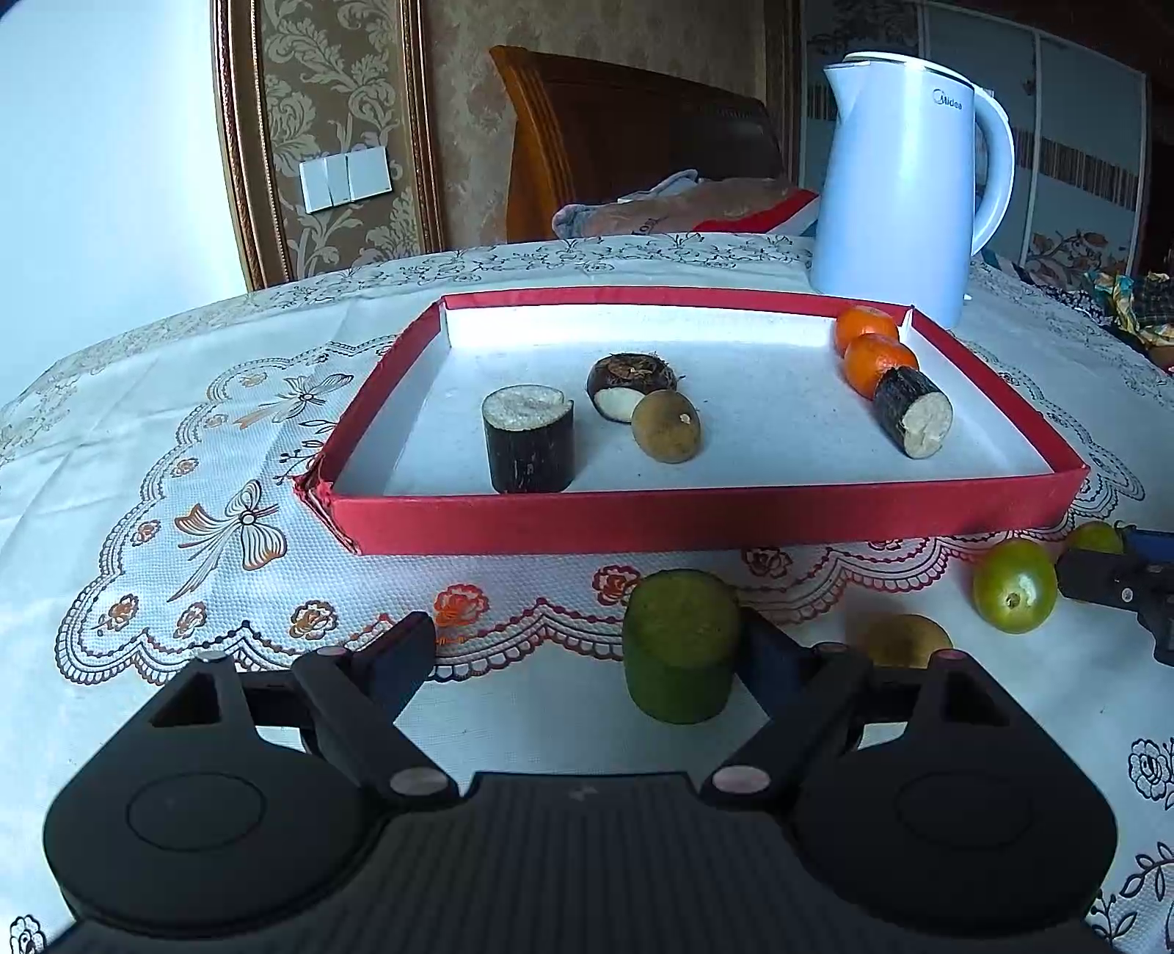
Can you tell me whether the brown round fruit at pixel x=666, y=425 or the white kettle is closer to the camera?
brown round fruit
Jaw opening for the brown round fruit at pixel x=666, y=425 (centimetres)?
2.8
